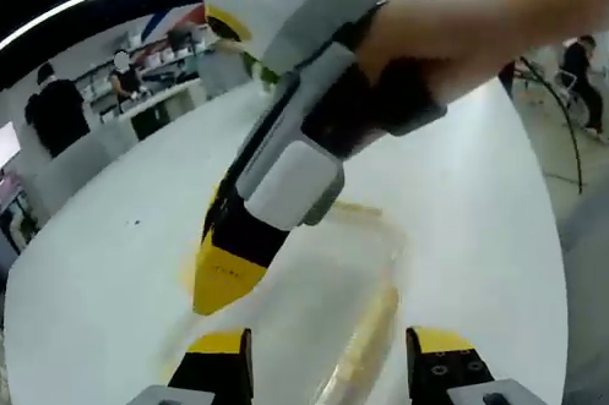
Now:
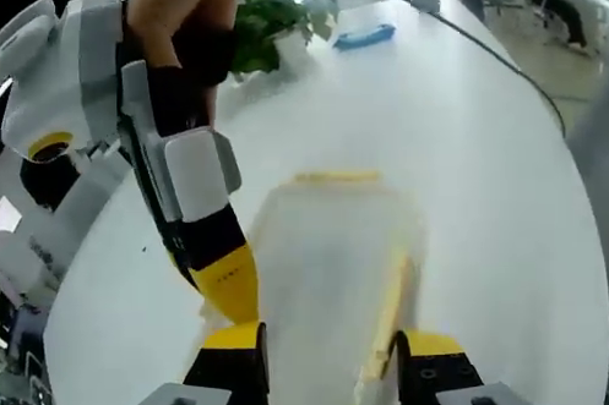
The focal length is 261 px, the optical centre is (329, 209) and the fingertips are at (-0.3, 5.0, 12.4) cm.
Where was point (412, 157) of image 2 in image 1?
[414, 203]
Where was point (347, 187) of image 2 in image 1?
[349, 216]
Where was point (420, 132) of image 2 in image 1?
[427, 183]
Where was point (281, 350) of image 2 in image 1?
[254, 348]
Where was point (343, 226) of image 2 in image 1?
[337, 248]
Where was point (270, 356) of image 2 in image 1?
[252, 361]
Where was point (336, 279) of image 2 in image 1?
[321, 293]
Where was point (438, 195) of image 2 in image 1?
[430, 241]
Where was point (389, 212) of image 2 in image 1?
[381, 246]
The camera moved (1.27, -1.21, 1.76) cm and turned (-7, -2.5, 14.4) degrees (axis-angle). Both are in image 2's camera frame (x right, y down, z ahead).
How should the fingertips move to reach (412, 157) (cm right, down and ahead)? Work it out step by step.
In image 1: (414, 203)
Lens distortion: too large to triangulate
Depth ≈ 26.7 cm
Right of the camera ≈ 8.9 cm
Down from the camera ≈ -5.7 cm
Offset = (right, down, depth) - fingertips = (8.9, -5.7, 26.7) - (-0.3, 5.0, 12.4) = (9.2, -10.7, 14.3) cm
Would the fingertips close on that exact spot? no
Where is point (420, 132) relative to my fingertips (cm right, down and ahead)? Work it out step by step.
In image 1: (427, 183)
Lens distortion: small
With the camera's turn undone = (427, 183) rotated by (7, 2.5, -14.4) degrees = (429, 124)
Parallax in x = 429 - 420 = 9 px, too small to triangulate
Depth ≈ 28.9 cm
Right of the camera ≈ 10.9 cm
Down from the camera ≈ -9.2 cm
Offset = (right, down, depth) - fingertips = (10.9, -9.2, 28.9) - (-0.3, 5.0, 12.4) = (11.2, -14.2, 16.5) cm
Would the fingertips close on that exact spot? no
